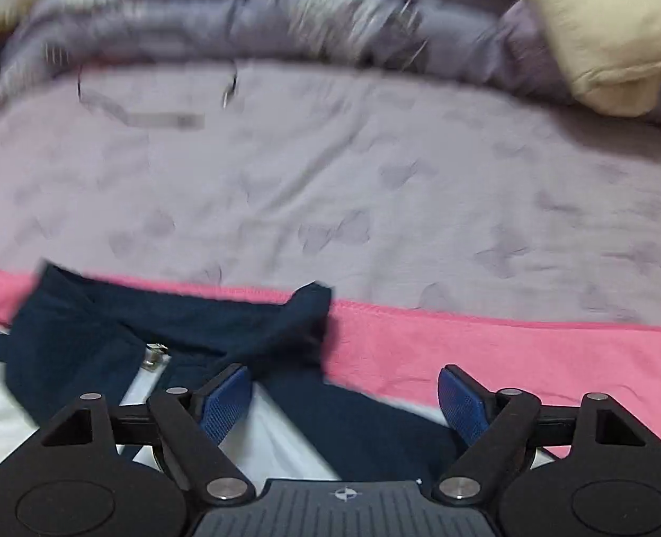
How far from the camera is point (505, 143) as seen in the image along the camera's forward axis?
15.46 inches

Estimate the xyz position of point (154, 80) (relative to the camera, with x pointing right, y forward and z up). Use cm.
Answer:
(-28.5, 54.4, 30.3)

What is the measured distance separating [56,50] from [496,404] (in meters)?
0.923

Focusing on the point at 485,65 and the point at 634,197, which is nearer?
the point at 634,197

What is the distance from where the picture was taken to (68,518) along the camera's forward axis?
1.60 inches

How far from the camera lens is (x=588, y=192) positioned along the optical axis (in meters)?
0.336

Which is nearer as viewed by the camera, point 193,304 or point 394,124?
point 193,304

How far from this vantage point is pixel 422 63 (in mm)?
502

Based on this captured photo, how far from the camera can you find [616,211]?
12.42 inches

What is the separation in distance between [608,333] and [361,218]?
0.655 ft

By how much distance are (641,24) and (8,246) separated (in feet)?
2.328

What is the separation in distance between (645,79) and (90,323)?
1.983 ft

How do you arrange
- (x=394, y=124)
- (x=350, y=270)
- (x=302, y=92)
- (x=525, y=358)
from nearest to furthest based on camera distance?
(x=525, y=358)
(x=350, y=270)
(x=394, y=124)
(x=302, y=92)

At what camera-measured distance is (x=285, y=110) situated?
43.4 centimetres

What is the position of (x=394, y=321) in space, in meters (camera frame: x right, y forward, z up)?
(0.038, 0.228, -0.031)

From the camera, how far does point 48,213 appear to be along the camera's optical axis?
31.3cm

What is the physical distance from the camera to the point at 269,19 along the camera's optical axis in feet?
1.650

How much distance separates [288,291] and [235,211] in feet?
0.315

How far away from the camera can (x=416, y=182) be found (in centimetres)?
33.2

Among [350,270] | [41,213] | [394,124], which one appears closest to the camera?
[350,270]

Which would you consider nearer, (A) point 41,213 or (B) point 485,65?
(A) point 41,213

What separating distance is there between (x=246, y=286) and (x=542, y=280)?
0.670ft

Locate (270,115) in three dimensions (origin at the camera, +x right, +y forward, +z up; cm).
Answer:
(-6.8, 42.3, 17.3)
